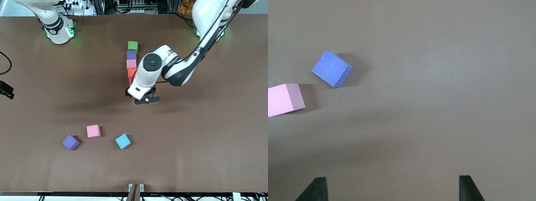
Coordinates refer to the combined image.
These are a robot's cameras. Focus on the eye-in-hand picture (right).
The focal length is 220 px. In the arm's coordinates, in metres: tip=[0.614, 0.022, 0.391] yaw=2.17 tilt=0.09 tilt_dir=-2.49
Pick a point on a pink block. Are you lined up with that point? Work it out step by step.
Pink block: at (282, 100)
Spot straight below the gripper: (404, 117)
Error right in the picture ≈ -0.267 m
Error up in the picture ≈ 0.049 m
Picture right, in the arm's axes = (cos(yaw), sin(yaw)) = (cos(2.17), sin(2.17)) = (-0.564, 0.826)
Picture up, in the arm's axes = (-sin(yaw), cos(yaw)) = (-0.826, -0.564)
Move = error right × picture right + error up × picture up = -0.267 × (-0.564, 0.826) + 0.049 × (-0.826, -0.564) = (0.110, -0.248) m
Target = tip + move = (0.614, 0.022) + (0.110, -0.248) = (0.724, -0.226) m
Length of the move = √(0.110² + (-0.248)²) = 0.271 m
Lined up (within 0.02 m)? 0.271 ≥ 0.02, so no
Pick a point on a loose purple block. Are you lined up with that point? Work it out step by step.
Loose purple block: at (332, 68)
Spot straight below the gripper: (404, 117)
Error right in the picture ≈ -0.153 m
Error up in the picture ≈ 0.116 m
Picture right, in the arm's axes = (cos(yaw), sin(yaw)) = (cos(2.17), sin(2.17)) = (-0.564, 0.826)
Picture up, in the arm's axes = (-sin(yaw), cos(yaw)) = (-0.826, -0.564)
Move = error right × picture right + error up × picture up = -0.153 × (-0.564, 0.826) + 0.116 × (-0.826, -0.564) = (-0.010, -0.192) m
Target = tip + move = (0.614, 0.022) + (-0.010, -0.192) = (0.604, -0.170) m
Length of the move = √((-0.010)² + (-0.192)²) = 0.192 m
Lined up (within 0.02 m)? 0.192 ≥ 0.02, so no
